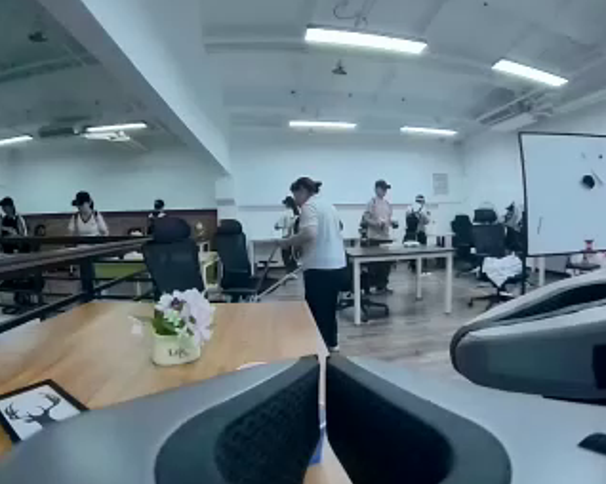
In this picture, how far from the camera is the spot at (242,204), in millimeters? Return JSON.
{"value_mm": 5694}
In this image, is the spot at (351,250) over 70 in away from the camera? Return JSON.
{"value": true}
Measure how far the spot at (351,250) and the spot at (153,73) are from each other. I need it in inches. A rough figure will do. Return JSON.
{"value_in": 105}
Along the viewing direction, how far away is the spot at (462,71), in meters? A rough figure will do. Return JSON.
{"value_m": 3.77}
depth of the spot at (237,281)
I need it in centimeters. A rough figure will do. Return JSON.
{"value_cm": 308}
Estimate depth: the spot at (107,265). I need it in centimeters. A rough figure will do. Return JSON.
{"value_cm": 250}
